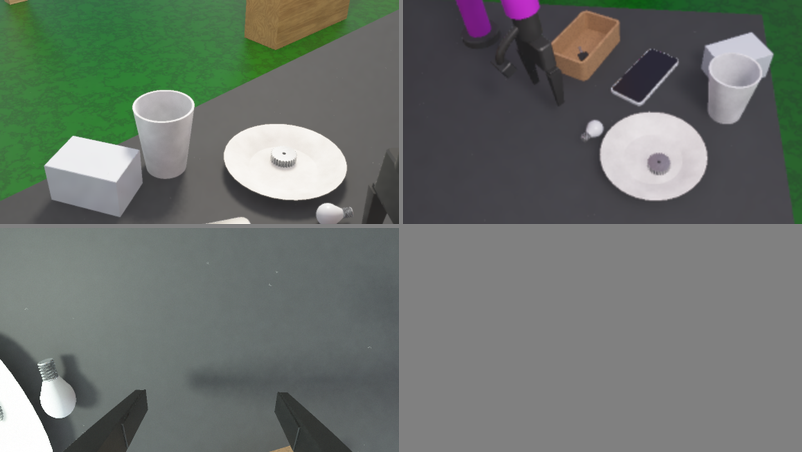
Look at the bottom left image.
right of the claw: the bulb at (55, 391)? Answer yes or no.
no

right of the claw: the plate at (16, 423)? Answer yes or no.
no

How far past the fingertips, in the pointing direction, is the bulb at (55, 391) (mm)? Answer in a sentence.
Moving straight along its axis, the tool tip reaches the level of the bulb at (55, 391) after 8 mm.

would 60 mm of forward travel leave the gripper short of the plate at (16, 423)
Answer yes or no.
no

